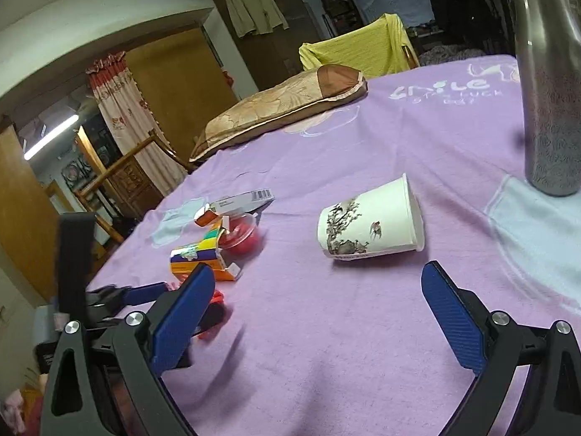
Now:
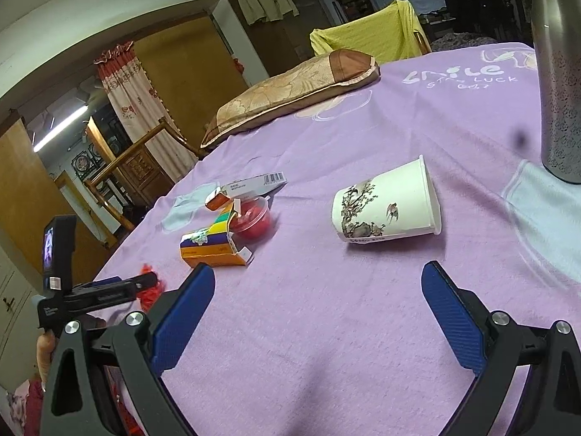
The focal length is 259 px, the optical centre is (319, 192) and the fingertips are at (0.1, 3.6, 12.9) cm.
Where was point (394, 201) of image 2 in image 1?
[377, 219]
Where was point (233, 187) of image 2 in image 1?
[222, 204]
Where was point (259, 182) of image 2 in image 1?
[247, 199]
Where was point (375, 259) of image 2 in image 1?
[360, 274]
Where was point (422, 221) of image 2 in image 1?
[404, 238]
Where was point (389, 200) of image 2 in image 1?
[372, 218]
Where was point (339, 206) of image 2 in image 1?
[324, 224]
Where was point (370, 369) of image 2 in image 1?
[356, 380]
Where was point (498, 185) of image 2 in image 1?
[481, 201]
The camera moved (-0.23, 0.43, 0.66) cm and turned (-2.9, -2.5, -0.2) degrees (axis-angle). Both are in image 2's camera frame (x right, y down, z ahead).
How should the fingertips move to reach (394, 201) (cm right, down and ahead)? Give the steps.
In image 1: (377, 219)
Lens distortion: small
Corrected for the turn = (377, 219) rotated by (2.9, 2.5, 0.2) degrees = (389, 206)
Parallax in x = 389 − 394 = -5 px, too small to triangulate
Depth by eye ≈ 18.4 cm
Right of the camera ≈ 5.5 cm
Down from the camera ≈ 0.6 cm
Offset = (right, down, depth) − fingertips = (5.5, 0.6, 18.4) − (0.1, 3.6, 12.9) = (5.4, -3.0, 5.5) cm
Between the fingers? no
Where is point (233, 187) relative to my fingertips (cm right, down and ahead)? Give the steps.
In image 1: (222, 204)
Lens distortion: small
Corrected for the turn = (222, 204) rotated by (2.9, 2.5, 0.2) degrees = (235, 190)
Parallax in y = 190 − 187 = 3 px, too small to triangulate
Depth by eye ≈ 28.6 cm
Right of the camera ≈ -9.9 cm
Down from the camera ≈ -0.6 cm
Offset = (right, down, depth) − fingertips = (-9.9, -0.6, 28.6) − (0.1, 3.6, 12.9) = (-10.0, -4.2, 15.7) cm
Between the fingers? no
